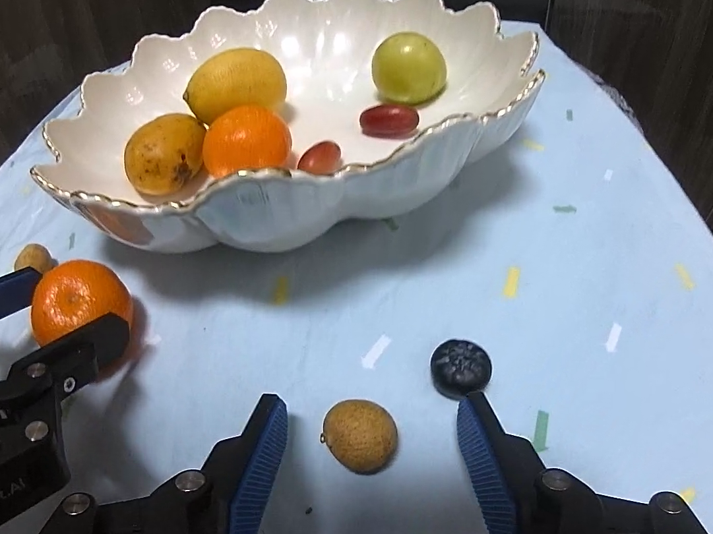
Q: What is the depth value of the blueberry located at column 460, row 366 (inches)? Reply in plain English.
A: The blueberry located at column 460, row 366 appears at a camera distance of 5.2 inches.
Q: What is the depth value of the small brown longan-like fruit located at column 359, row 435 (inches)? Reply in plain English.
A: The small brown longan-like fruit located at column 359, row 435 appears at a camera distance of 4.5 inches.
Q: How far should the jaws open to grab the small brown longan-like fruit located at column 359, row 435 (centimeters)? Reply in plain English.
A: The small brown longan-like fruit located at column 359, row 435 is roughly 2.5 centimeters across.
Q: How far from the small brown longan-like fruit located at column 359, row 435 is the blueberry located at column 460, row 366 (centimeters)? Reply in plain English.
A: As the crow flies, the blueberry located at column 460, row 366 to the small brown longan-like fruit located at column 359, row 435 is 4.1 centimeters.
